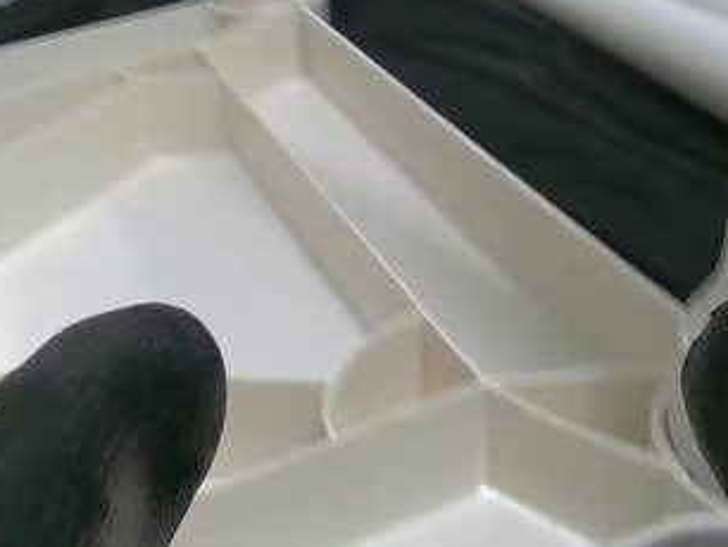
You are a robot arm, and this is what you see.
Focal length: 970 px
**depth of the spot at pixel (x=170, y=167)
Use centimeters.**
33.6

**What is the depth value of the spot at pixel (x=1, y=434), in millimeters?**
70

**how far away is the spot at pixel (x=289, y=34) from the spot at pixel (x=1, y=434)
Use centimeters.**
33.7

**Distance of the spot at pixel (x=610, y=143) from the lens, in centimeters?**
32.9

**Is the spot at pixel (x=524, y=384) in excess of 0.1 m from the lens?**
yes

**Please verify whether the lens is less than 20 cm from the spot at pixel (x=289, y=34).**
no

